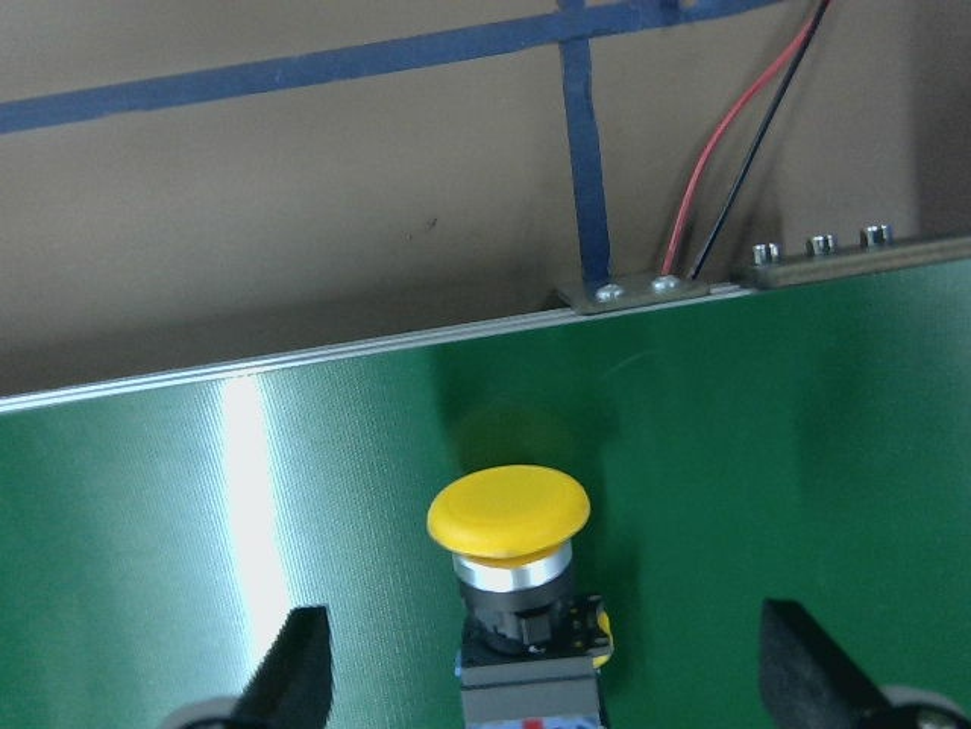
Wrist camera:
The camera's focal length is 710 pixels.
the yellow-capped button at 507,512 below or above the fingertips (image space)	Above.
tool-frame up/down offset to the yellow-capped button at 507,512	2 cm up.
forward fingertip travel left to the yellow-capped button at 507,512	1 cm.
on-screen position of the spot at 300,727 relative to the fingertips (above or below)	Below.
